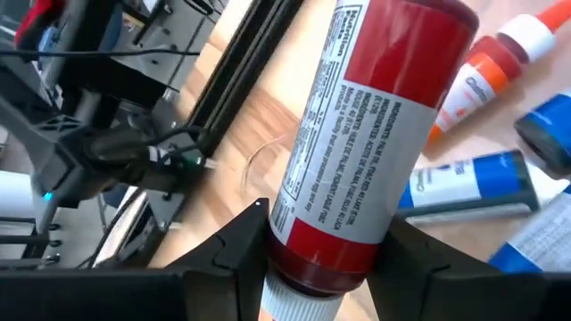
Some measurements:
Prompt: Can you tell if the spot at pixel (200, 206) is closer to the camera than the red bottle seen at (375, 134)? (Y/N)
Response: N

Prompt: Can you tell if the spot at pixel (475, 174) is closer to the camera than the white cap seen at (303, 299)? (Y/N)
Response: N

Prompt: Can you tell if the spot at pixel (549, 154) is closer to the camera than the spot at pixel (307, 21)? (Y/N)
Response: Y

Prompt: Can you tell if the spot at pixel (343, 68) is closer to the camera than the spot at pixel (64, 48)? (Y/N)
Response: Y

Prompt: Range to the spot at pixel (310, 119)? Reply in plain English.
Response: The distance from the camera to the spot at pixel (310, 119) comes out to 77 mm.

